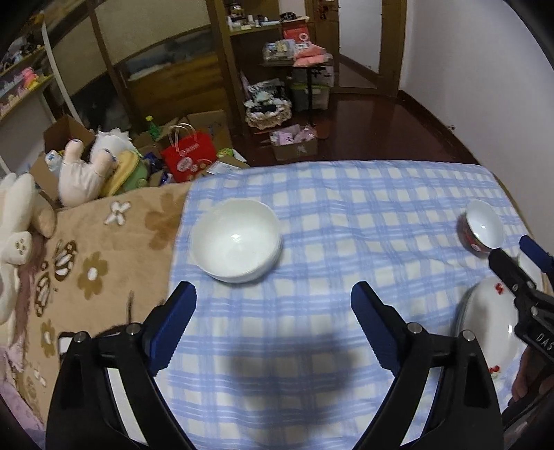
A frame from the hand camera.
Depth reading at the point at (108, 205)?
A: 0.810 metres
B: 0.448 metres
B
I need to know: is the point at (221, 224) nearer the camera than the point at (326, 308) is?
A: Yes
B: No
B
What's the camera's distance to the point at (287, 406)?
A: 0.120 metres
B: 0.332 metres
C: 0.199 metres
C
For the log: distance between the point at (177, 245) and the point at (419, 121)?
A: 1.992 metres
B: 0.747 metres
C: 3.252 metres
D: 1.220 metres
A
